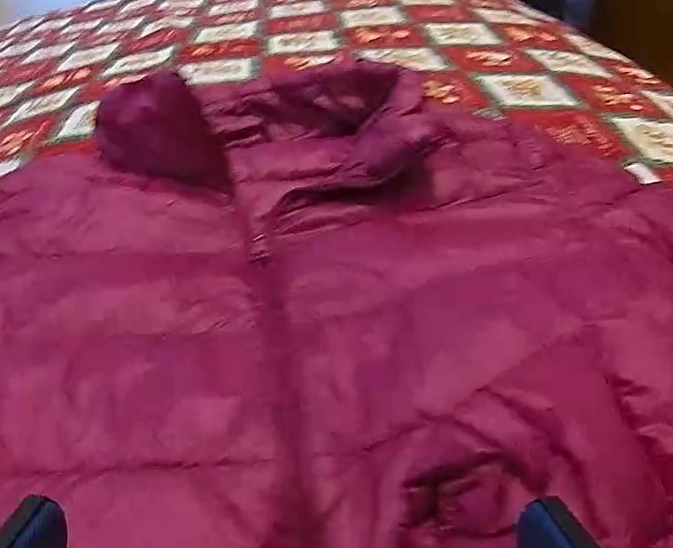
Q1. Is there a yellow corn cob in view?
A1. no

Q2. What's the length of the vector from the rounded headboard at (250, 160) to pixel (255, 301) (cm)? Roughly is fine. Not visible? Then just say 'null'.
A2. null

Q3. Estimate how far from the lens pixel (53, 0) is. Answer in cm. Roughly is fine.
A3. approximately 174 cm

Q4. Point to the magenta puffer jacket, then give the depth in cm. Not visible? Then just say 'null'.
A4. (285, 370), 20 cm

